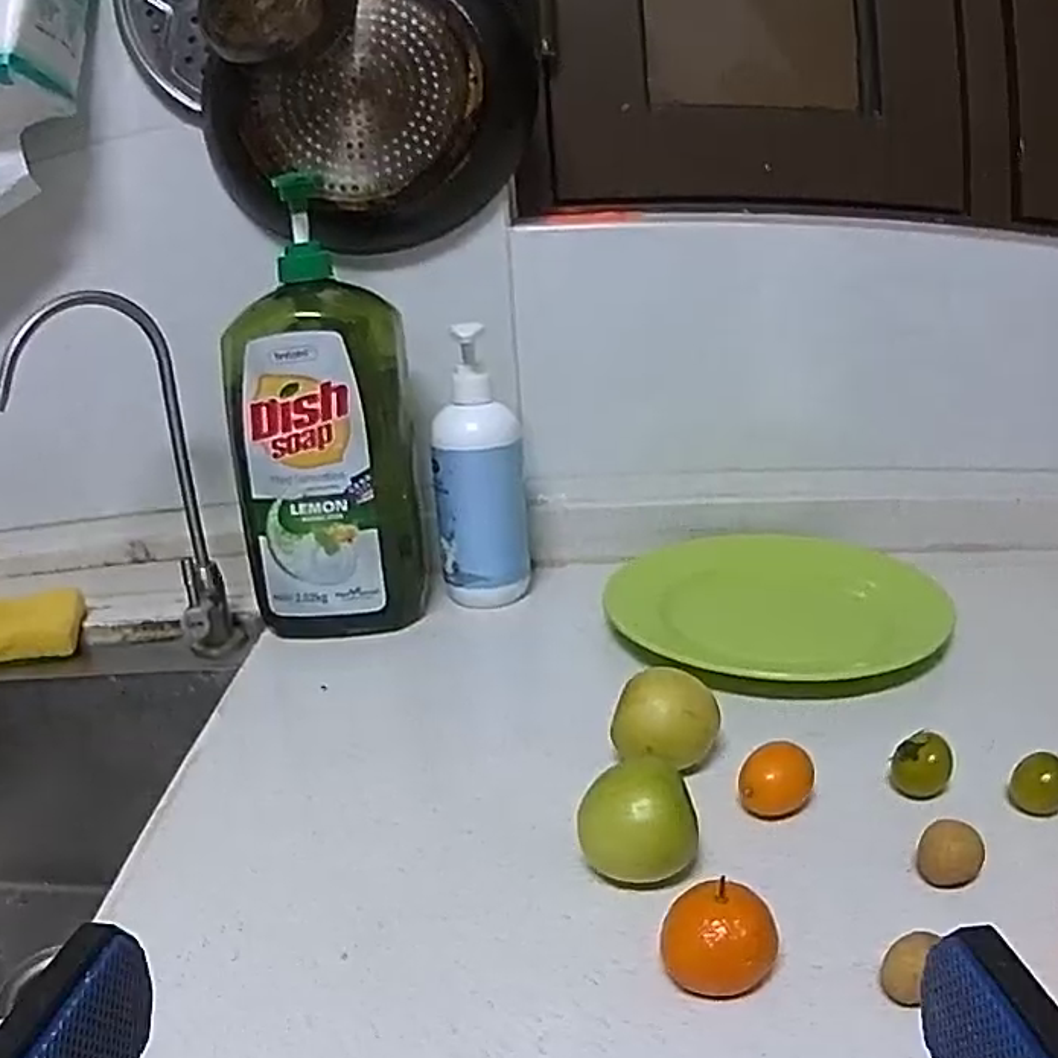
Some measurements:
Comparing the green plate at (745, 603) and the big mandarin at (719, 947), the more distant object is the green plate.
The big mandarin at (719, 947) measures 4.0 cm across.
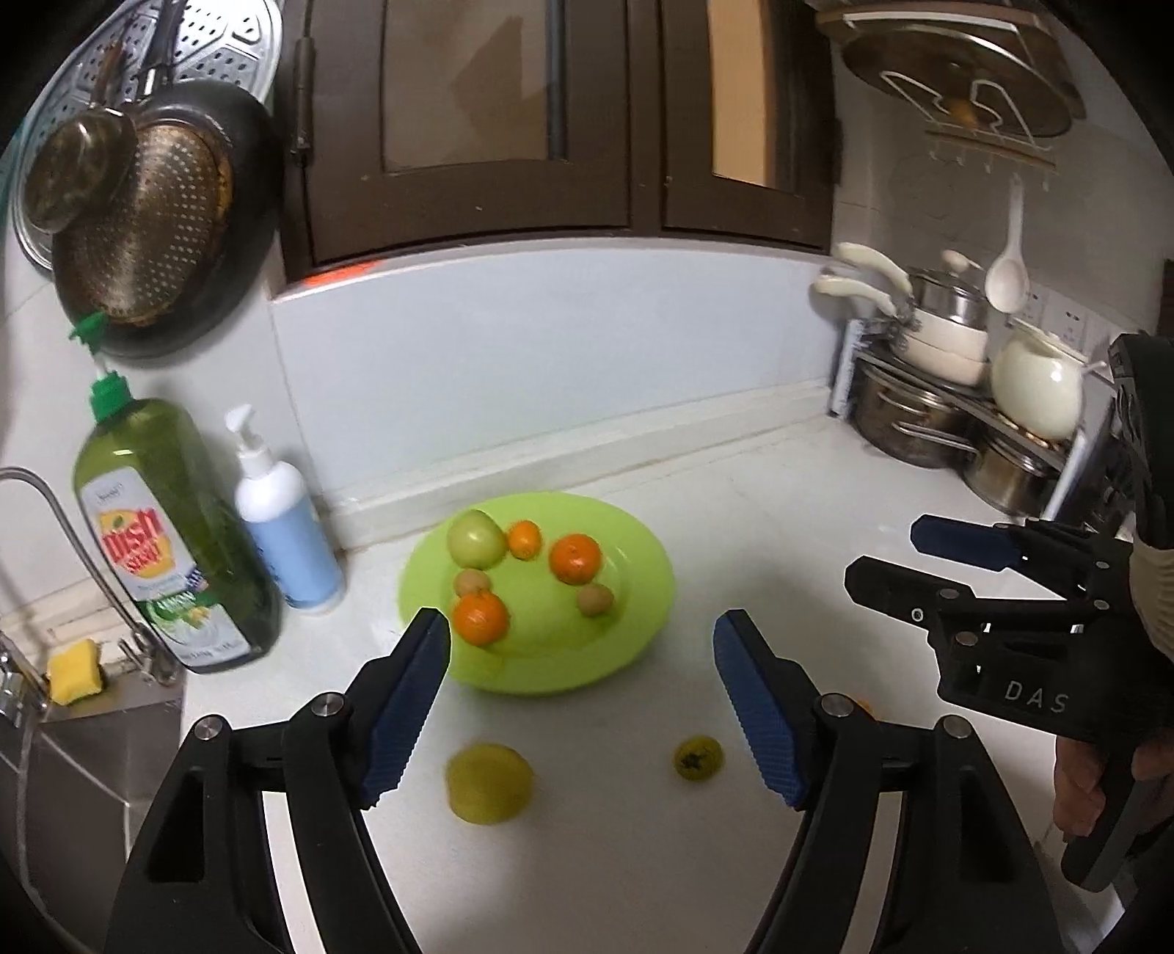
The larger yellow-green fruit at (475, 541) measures 4.6 cm across.
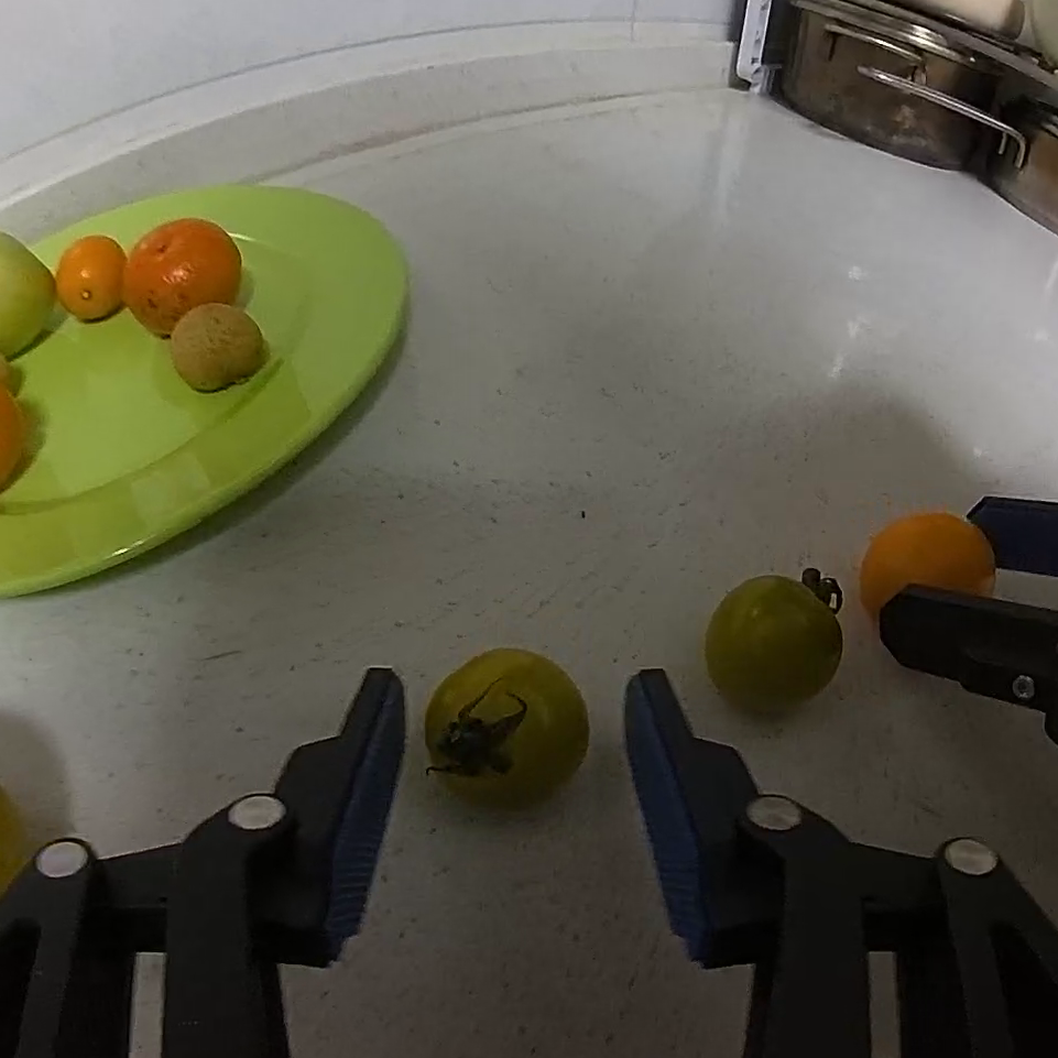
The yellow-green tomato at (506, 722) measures 2.8 cm across.
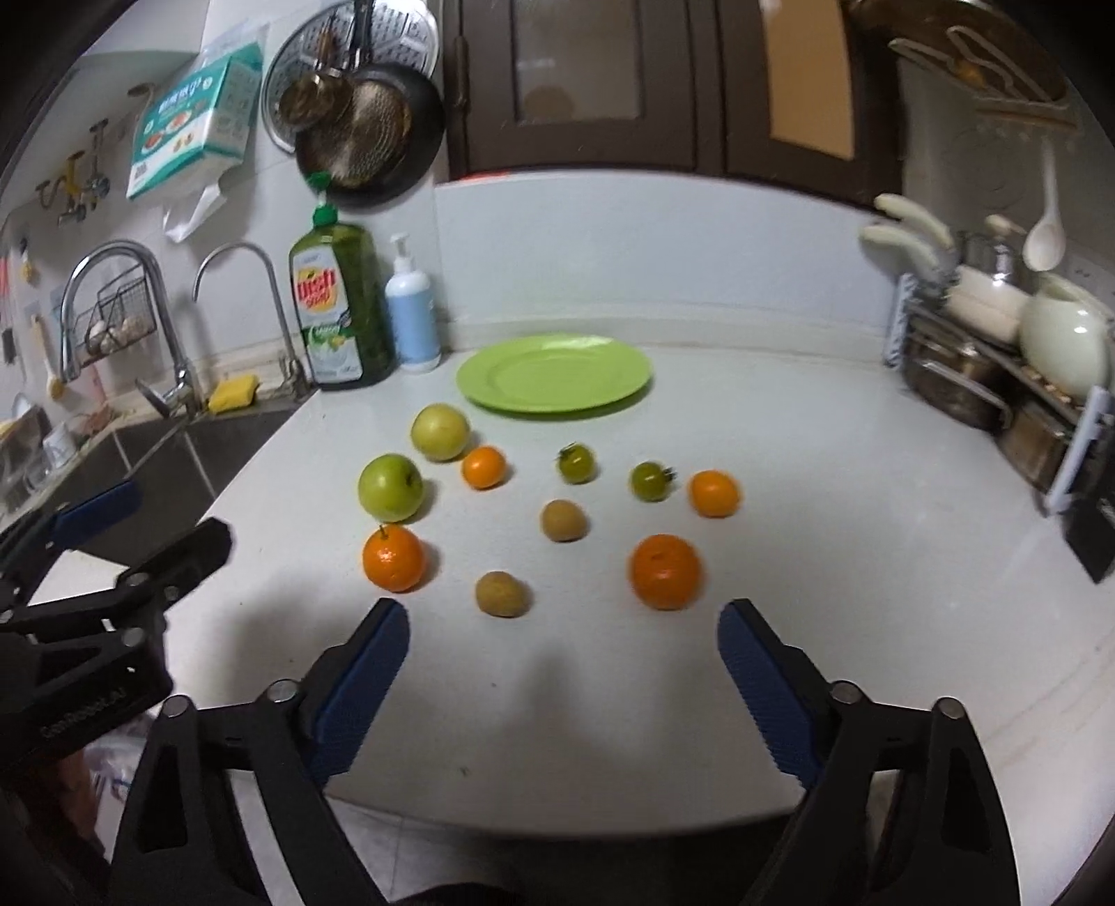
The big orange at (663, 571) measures 4.0 cm across.
